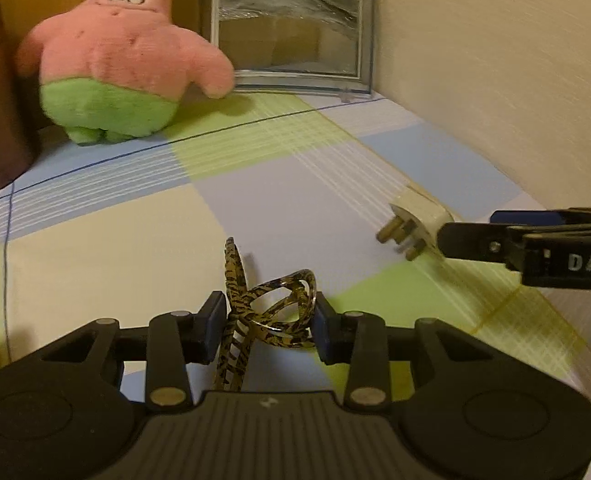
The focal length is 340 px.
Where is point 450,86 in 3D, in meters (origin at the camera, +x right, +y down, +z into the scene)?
(0.183, -0.173, 0.339)

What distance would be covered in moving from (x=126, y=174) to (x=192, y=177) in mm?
62

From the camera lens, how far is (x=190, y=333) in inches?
4.02

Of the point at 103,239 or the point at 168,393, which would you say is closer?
the point at 168,393

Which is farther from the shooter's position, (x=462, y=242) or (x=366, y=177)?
(x=366, y=177)

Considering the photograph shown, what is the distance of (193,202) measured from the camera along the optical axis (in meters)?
0.253

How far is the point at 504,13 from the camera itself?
23.8cm

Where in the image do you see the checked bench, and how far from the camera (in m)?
(109,218), 0.234 m

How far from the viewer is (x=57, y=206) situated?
237 millimetres

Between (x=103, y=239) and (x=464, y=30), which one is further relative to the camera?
(x=464, y=30)

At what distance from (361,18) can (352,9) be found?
1.6 cm

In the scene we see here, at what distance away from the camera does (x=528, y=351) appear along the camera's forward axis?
0.181 meters

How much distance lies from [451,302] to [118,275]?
217 millimetres

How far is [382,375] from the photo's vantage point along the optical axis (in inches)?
2.78

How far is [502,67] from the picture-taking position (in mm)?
274

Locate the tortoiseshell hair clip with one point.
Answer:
(264, 310)

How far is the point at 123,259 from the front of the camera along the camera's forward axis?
0.209m

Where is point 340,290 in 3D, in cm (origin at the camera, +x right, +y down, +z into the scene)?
(2.8, 3.1, 21.0)

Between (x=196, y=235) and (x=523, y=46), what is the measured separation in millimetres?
350
